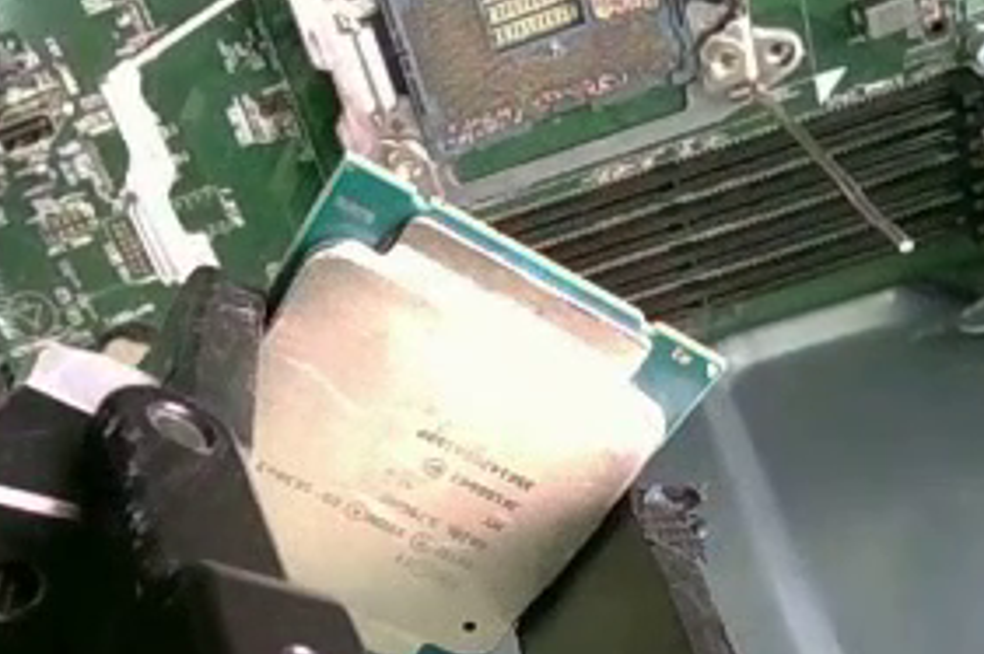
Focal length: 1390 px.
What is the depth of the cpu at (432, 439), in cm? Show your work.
Real span: about 4.1 cm
Edges: (260, 342), (592, 530)
Apparent span = sqrt((592 - 260)^2 + (530 - 342)^2) = 382 px
Distance = focal length * real span / apparent span = 1390 * 4.1 / 382 = 14.9 cm
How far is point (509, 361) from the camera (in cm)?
14.3
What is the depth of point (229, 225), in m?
0.318
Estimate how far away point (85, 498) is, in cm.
11.2
